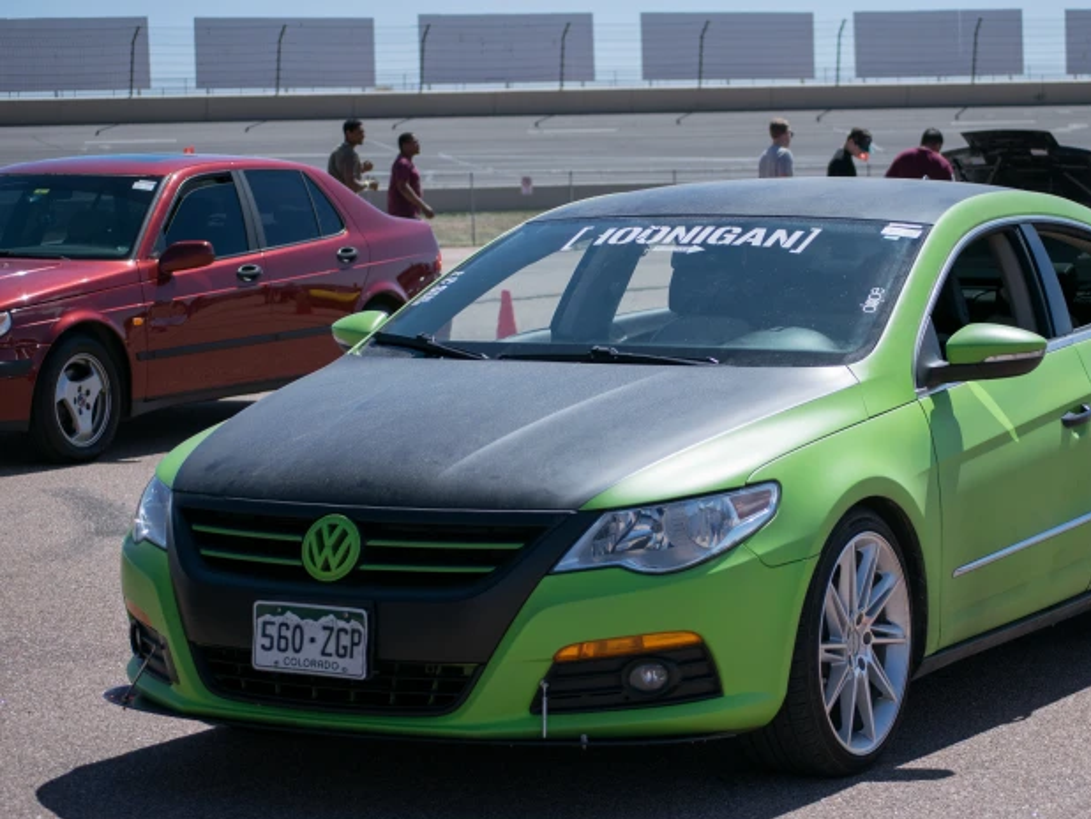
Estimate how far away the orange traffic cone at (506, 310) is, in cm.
623.6
